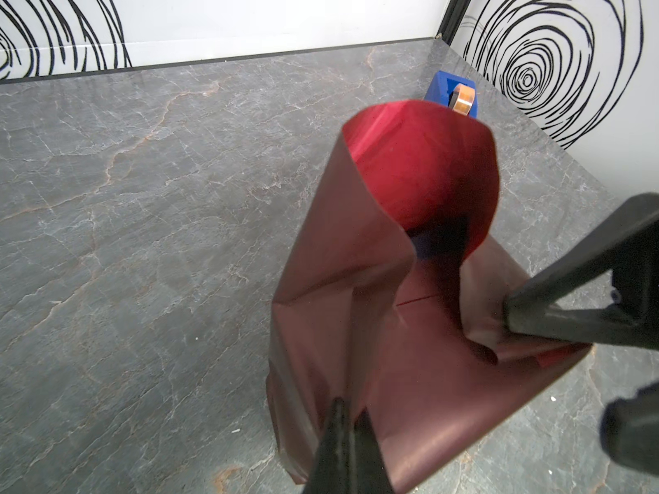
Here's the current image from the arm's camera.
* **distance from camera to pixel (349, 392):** 0.088m.
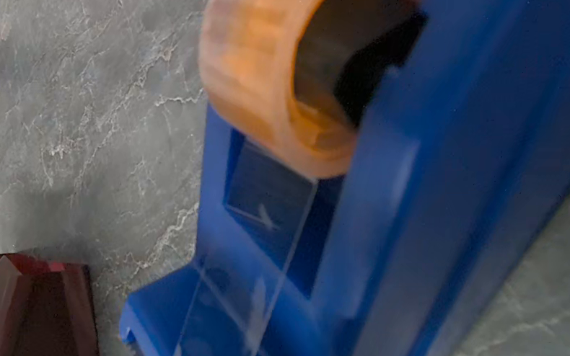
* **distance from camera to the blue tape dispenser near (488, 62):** 0.072m.
